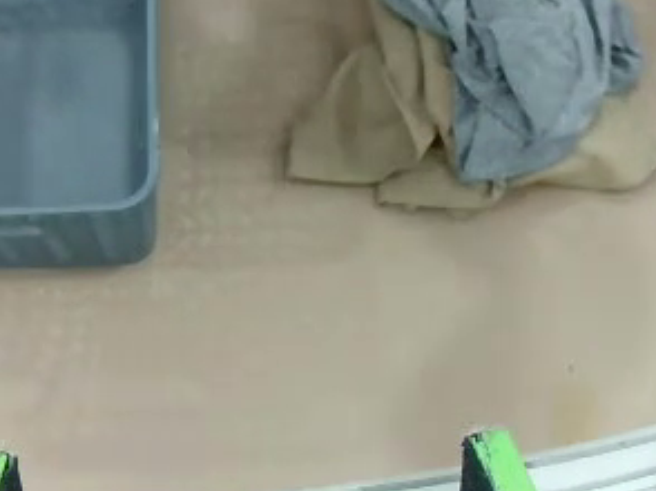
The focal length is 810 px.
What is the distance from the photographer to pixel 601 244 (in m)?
0.57

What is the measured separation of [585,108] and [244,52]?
25.3 cm

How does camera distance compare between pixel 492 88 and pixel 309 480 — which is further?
pixel 492 88

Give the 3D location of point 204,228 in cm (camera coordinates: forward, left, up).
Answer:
(54.0, 8.3, 1.1)

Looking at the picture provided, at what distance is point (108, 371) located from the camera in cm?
50.3

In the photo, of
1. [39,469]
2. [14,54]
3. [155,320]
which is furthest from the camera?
[14,54]

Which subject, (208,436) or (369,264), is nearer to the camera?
(208,436)

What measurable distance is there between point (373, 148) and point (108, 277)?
20.1 cm

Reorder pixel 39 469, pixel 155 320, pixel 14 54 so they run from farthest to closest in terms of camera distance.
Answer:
pixel 14 54 → pixel 155 320 → pixel 39 469

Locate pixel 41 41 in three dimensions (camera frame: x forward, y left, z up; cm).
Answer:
(56.2, 21.1, 15.2)

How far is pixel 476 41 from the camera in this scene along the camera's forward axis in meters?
0.54

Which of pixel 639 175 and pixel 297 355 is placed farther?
pixel 639 175

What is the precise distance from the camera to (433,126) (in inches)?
21.29

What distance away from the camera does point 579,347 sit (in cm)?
55.0

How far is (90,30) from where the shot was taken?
22.41 inches

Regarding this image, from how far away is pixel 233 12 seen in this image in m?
0.59

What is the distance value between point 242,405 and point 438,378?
13.0cm

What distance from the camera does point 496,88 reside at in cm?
53.9

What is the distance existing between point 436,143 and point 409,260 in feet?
0.28

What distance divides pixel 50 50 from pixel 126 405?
0.873 ft

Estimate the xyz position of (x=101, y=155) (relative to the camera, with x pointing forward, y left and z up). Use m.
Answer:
(0.541, 0.155, 0.062)

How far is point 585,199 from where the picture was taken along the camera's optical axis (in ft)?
1.92

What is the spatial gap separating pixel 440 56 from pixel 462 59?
0.02 metres
